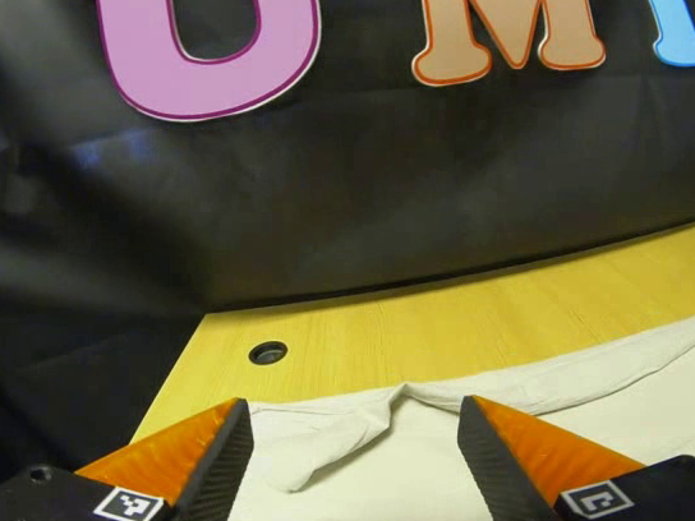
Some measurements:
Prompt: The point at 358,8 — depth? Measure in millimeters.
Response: 382

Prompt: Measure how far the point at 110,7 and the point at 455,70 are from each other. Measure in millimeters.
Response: 435

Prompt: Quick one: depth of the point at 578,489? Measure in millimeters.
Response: 70

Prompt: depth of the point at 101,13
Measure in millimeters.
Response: 331

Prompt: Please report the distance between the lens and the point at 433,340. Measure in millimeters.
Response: 483

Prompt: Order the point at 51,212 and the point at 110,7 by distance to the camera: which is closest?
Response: point at 110,7

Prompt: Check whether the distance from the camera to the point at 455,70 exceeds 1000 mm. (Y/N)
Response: N.

